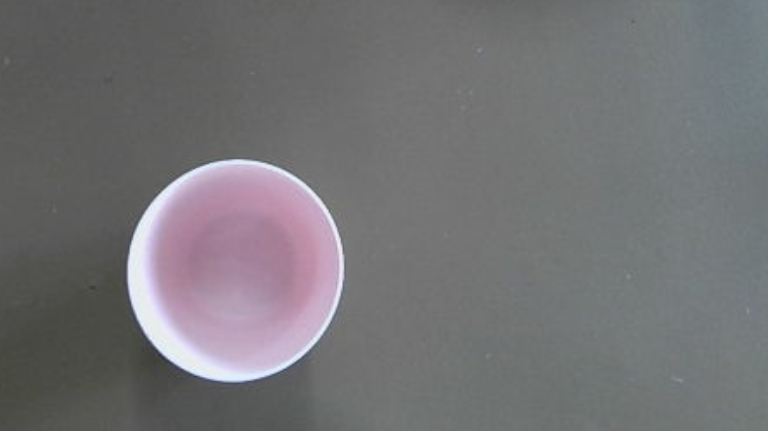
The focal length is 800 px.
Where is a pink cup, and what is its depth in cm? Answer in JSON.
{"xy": [236, 246], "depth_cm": 36.5}
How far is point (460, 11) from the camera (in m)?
0.390
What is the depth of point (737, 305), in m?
0.371
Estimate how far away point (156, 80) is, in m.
0.377
